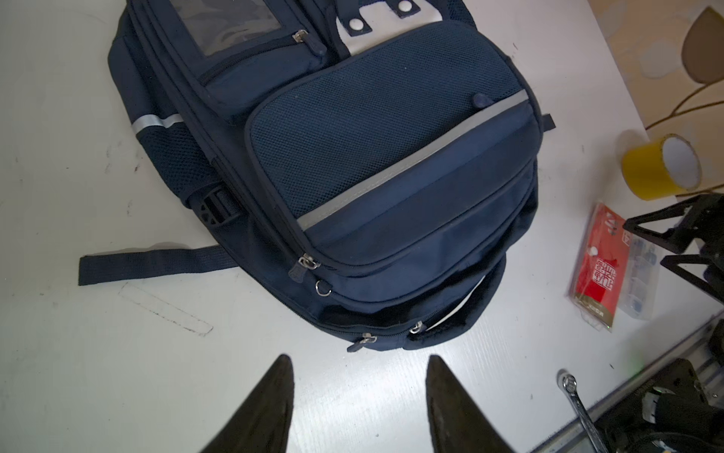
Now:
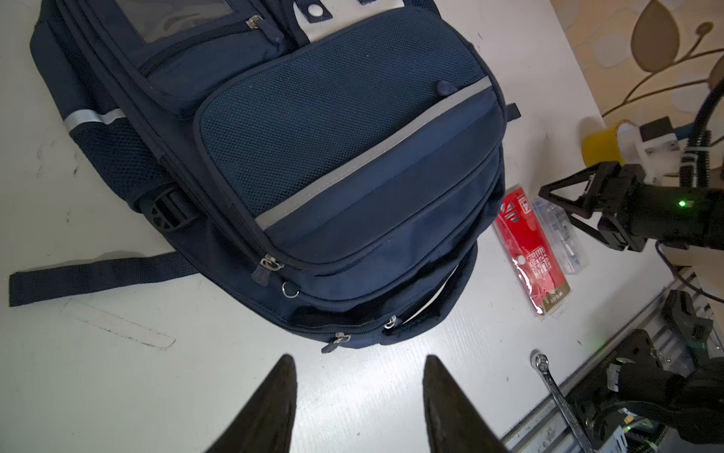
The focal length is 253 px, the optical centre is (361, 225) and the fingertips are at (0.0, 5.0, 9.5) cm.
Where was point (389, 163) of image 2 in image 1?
[424, 172]
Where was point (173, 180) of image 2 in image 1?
[221, 180]
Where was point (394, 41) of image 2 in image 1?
[431, 54]
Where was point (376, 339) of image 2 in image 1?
[401, 343]
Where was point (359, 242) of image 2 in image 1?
[391, 247]
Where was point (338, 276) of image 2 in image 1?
[368, 278]
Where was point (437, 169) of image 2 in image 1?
[471, 180]
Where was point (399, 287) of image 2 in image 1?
[427, 294]
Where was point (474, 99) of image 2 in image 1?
[510, 112]
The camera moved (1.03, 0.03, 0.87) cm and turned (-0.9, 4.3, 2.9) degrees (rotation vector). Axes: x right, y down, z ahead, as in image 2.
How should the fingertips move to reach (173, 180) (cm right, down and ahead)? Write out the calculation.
Same point in image 1: (221, 180)
Lens distortion: small
With the camera's turn undone = (221, 180) rotated by (0.9, -4.3, -2.9) degrees = (192, 182)
Parallax in x = 192 - 173 = 19 px
Pixels from centre = 192 - 361 = -169 px
Depth = (focal length × move right - pixels from centre × move ahead) / parallax = (253 × 1.03 - (-169) × 0.87) / 19 = (260.59 - (-147.03)) / 19 = 407.62 / 19 = 21.5 cm
Right of the camera ≈ -16.0 cm
Down from the camera ≈ -3.6 cm
From the fingertips = (right, down, depth) - fingertips = (-16.0, -3.6, 21.5) - (0.0, 5.0, 9.5) = (-16.0, -8.6, 12.0) cm
Between the fingers? no
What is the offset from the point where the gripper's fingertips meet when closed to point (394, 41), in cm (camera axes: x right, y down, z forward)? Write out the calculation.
Same point in image 1: (431, 54)
Lens distortion: small
With the camera's turn undone = (431, 54) rotated by (0.9, -4.3, -2.9) degrees = (403, 48)
Parallax in x = 403 - 394 = 9 px, too small to triangulate
Estimated depth ≈ 22.1 cm
Right of the camera ≈ 2.9 cm
Down from the camera ≈ -15.0 cm
From the fingertips = (right, down, depth) - fingertips = (2.9, -15.0, 22.1) - (0.0, 5.0, 9.5) = (2.9, -20.0, 12.6) cm
Between the fingers? no
